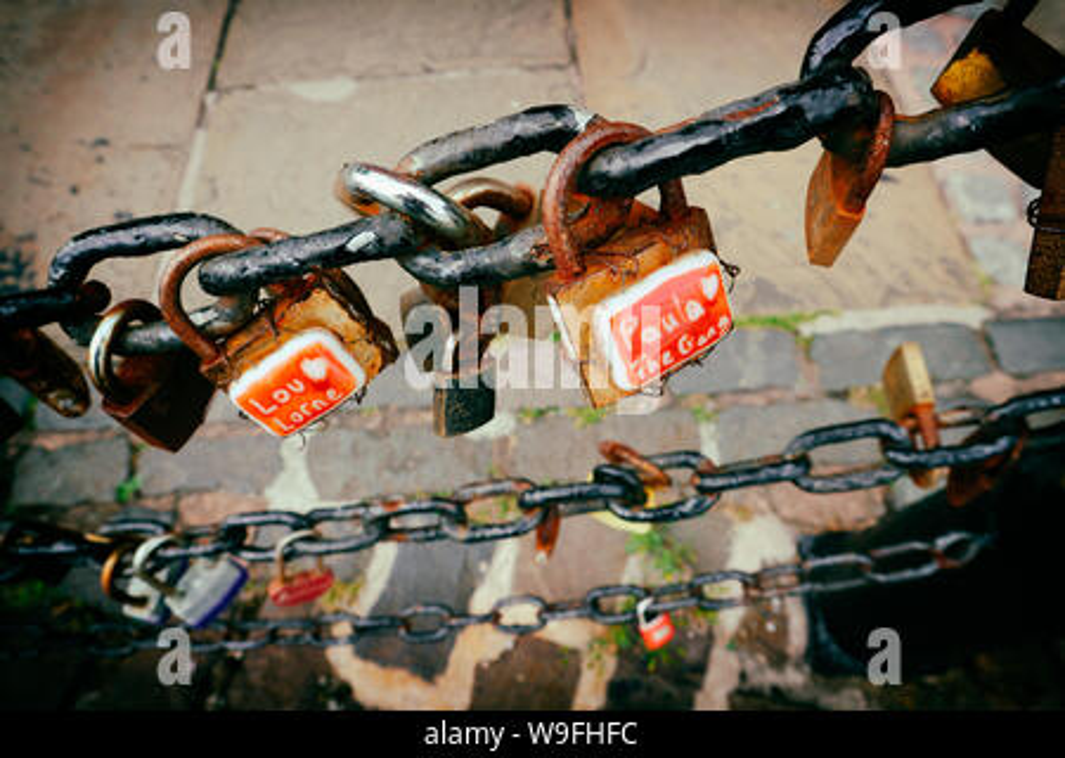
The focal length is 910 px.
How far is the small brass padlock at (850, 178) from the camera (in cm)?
24.4
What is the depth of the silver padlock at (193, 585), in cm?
41.1
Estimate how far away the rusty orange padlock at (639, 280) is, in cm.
25.2
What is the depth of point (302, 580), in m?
0.412
